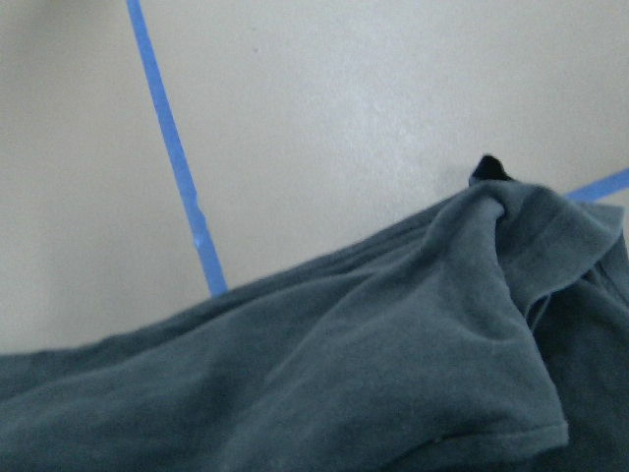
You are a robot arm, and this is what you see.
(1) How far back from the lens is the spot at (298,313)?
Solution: about 22.2 centimetres
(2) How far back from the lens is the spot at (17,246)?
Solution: about 27.8 centimetres
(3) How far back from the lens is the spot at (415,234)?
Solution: about 23.8 centimetres
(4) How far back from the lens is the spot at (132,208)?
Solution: about 27.9 centimetres
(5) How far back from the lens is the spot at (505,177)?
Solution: about 24.5 centimetres
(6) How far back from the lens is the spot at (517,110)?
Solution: about 27.5 centimetres
